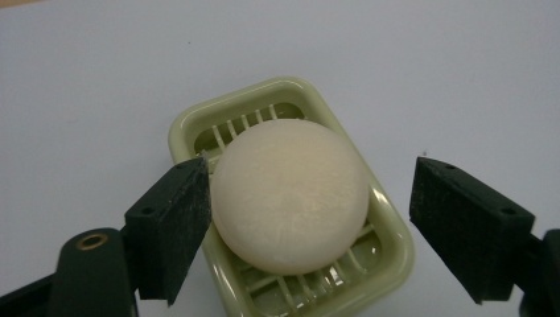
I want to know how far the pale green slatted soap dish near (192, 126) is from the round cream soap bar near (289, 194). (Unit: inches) roughly 2.7 in
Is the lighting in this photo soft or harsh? Soft
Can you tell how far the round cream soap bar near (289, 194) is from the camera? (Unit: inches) About 4.5 in.
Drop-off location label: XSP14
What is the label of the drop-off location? The drop-off location is labelled XSP14.
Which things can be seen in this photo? Soap, slatted dish, black gripper fingers
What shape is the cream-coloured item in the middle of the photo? It is round with a smooth, domed top.
